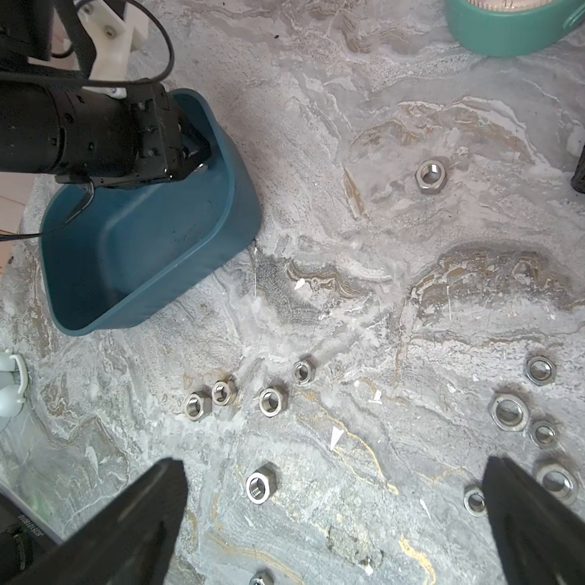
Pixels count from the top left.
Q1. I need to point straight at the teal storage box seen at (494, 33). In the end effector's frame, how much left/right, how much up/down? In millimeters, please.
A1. right by 126 millimeters, up by 143 millimeters

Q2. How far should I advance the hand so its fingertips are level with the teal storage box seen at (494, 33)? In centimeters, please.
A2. roughly 26.4 centimeters

